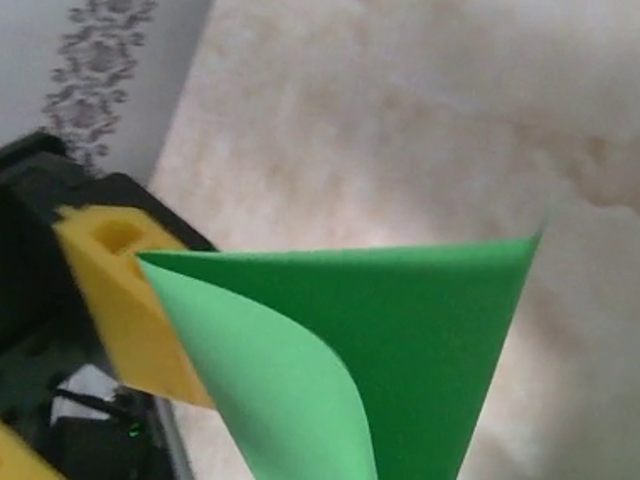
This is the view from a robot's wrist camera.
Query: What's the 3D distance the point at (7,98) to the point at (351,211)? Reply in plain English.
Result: Close to 464 millimetres.
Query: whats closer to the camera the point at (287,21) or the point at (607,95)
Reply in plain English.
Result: The point at (607,95) is closer.
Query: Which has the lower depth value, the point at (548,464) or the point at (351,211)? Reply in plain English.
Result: The point at (548,464) is closest.
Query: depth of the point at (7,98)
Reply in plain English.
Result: That's 656 millimetres.
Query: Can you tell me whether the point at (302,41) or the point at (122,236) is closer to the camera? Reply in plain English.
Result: Pretty sure it's the point at (122,236).
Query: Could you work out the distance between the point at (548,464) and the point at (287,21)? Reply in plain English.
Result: They're about 358 millimetres apart.
